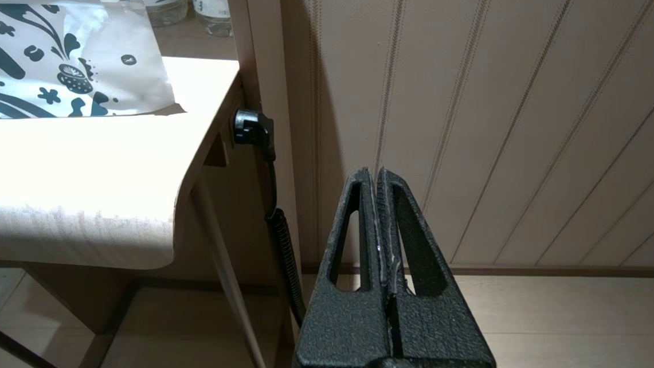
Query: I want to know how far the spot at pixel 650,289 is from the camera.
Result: around 98 cm
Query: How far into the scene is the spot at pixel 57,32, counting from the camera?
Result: around 29 cm
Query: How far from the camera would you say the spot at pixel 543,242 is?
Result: around 97 cm
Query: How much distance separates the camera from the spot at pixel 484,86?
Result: around 63 cm
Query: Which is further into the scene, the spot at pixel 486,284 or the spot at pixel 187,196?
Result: the spot at pixel 486,284
